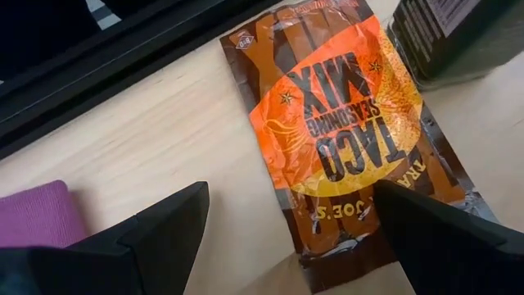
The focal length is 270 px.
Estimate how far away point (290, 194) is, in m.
0.107
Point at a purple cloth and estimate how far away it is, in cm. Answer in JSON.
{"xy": [41, 220], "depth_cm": 10.0}
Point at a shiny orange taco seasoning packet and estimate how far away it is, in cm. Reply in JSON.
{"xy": [348, 132], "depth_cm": 10.6}
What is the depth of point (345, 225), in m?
0.102
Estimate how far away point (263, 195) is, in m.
0.111
